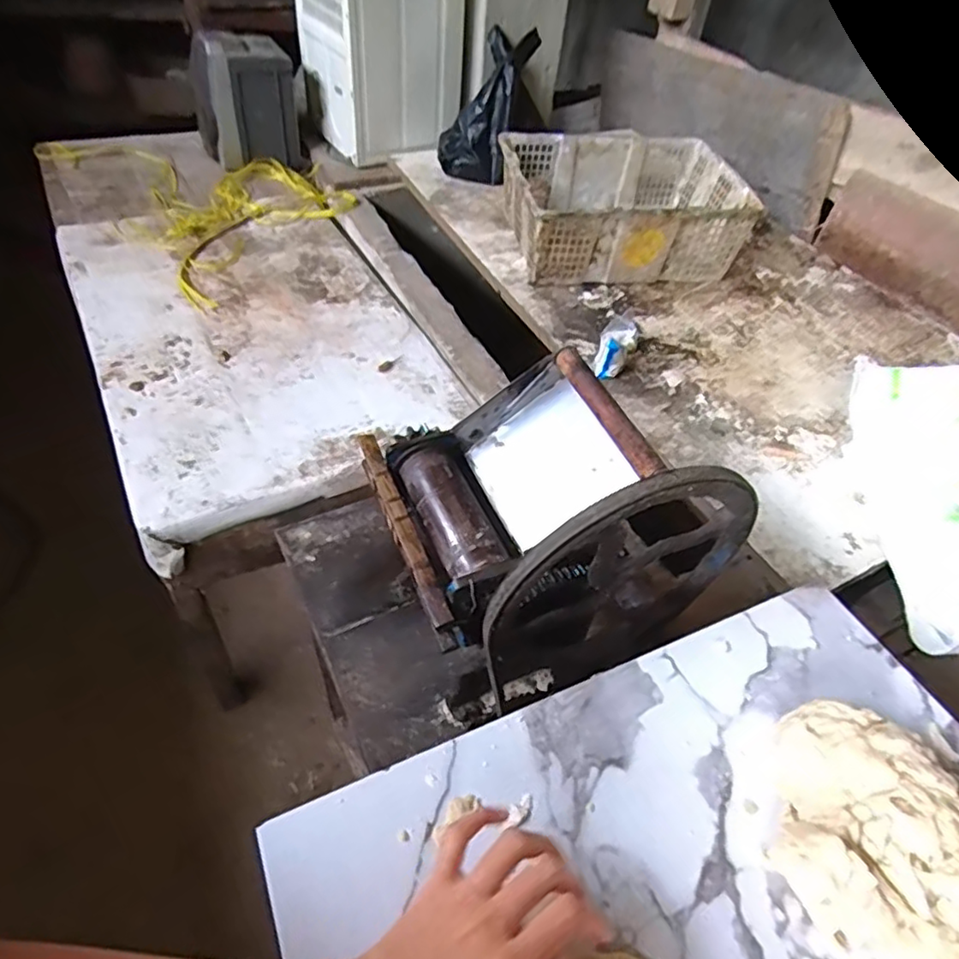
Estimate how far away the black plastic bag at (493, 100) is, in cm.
147.9
